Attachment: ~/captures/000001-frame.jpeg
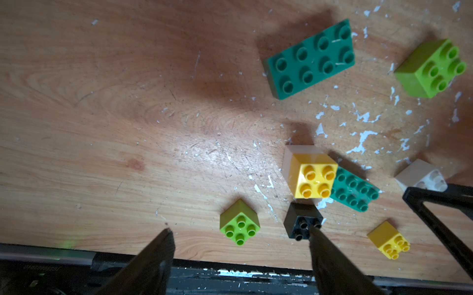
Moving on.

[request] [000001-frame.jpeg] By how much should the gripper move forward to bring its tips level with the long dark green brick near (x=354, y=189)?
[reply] 0.071 meters
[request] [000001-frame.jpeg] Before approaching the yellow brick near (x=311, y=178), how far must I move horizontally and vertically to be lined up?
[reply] 0.059 meters right / 0.003 meters up
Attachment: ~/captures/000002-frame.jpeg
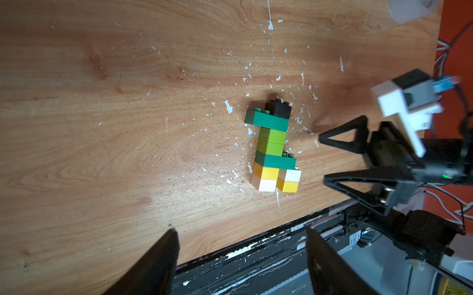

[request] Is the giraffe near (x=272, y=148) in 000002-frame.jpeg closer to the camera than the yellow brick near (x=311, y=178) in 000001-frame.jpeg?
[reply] Nope
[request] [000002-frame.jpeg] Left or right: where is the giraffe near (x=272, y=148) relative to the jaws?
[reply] Right
